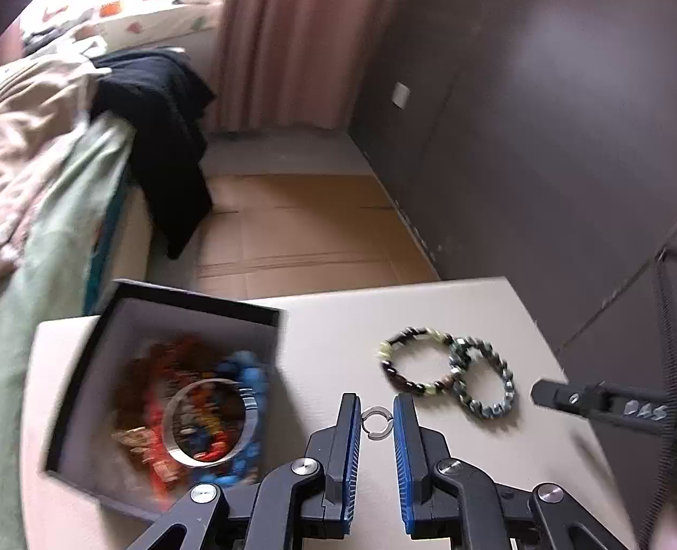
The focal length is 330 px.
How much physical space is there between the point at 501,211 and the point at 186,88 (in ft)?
3.17

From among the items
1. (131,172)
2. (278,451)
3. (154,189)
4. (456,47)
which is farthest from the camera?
(456,47)

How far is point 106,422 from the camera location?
0.14 metres

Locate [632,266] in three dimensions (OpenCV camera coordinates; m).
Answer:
(0.518, -0.037, 0.413)

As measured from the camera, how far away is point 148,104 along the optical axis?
0.52m

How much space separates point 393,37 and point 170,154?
1.04 metres

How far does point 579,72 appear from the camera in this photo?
454mm

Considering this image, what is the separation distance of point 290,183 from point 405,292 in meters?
1.02

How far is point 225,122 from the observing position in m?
1.31

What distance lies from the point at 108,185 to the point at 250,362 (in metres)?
0.43

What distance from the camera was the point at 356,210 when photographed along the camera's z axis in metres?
1.15

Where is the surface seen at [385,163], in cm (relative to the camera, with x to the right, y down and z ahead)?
(18.2, -45.6, 127.6)

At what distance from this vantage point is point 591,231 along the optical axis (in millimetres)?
497

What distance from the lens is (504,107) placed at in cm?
67.4

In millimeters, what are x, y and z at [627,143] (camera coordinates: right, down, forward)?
(511, -271, 392)

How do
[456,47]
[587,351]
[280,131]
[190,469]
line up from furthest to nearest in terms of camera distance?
[280,131] → [456,47] → [587,351] → [190,469]

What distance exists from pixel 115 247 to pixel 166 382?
0.45 metres

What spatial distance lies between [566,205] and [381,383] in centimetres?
59.4

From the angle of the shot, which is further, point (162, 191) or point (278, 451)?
point (162, 191)

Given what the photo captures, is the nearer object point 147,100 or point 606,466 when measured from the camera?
point 606,466

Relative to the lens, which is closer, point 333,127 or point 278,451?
point 278,451

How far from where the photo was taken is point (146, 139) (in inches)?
22.32

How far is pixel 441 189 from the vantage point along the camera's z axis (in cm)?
95.9
